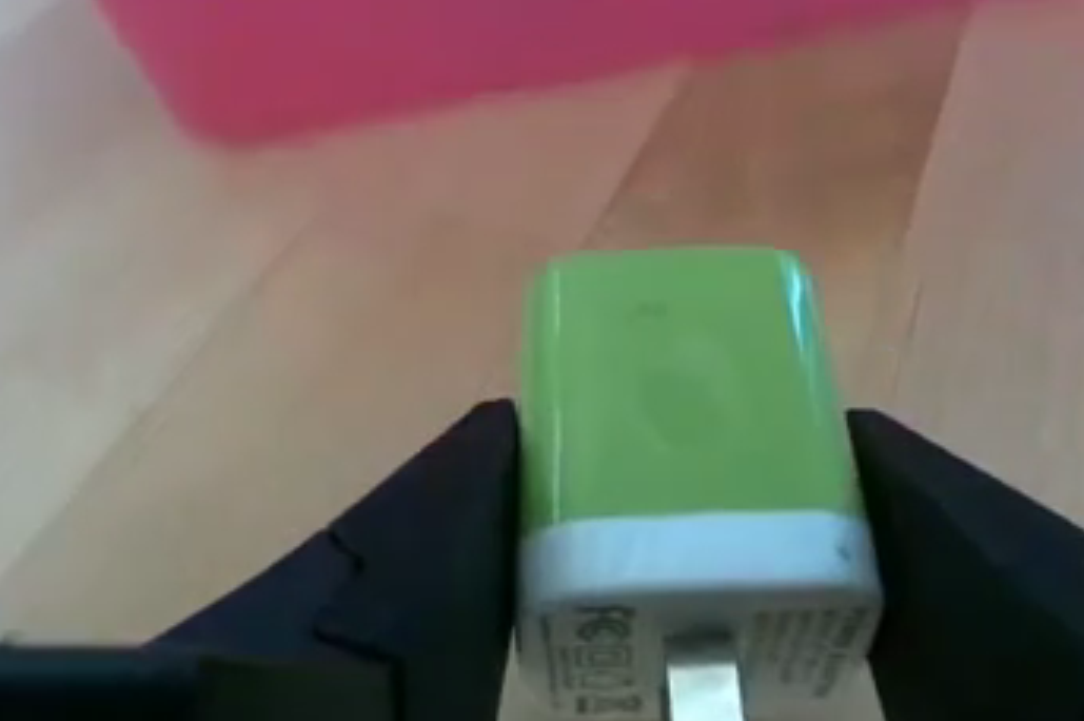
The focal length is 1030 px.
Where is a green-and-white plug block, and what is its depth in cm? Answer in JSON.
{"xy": [693, 526], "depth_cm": 8.7}
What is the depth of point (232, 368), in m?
0.15
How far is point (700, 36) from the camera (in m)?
0.20
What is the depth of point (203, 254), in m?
0.17
